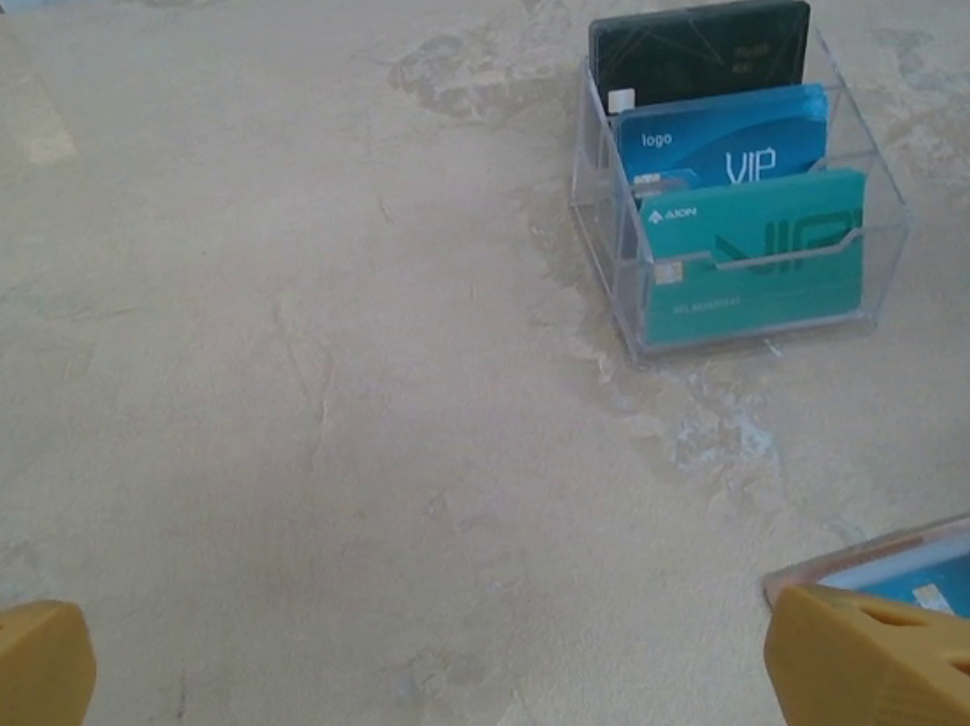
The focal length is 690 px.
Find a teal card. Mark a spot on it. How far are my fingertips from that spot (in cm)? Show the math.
Where the fingertips would meet: pixel (421, 622), depth ~ 9.4 cm
Teal card: pixel (716, 288), depth ~ 26.4 cm
Ahead = object depth - fingertip depth = 26.4 - 9.4 = 17.0 cm
Right of the fingertips ~ 11.6 cm
Down from the fingertips ~ -6.7 cm
Total distance = sqrt(ahead**2 + right**2 + down**2) = sqrt(17.0**2 + 11.6**2 + (-6.7)**2) = 21.6 cm
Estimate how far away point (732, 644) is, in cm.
22.3
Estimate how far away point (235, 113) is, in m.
0.377
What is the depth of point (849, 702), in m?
0.077
